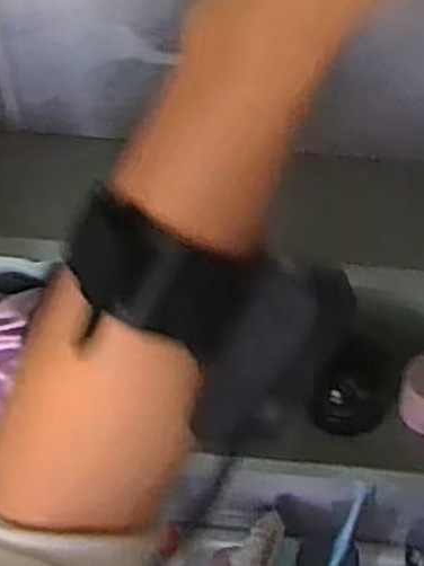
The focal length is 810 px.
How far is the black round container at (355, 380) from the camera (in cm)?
57.7
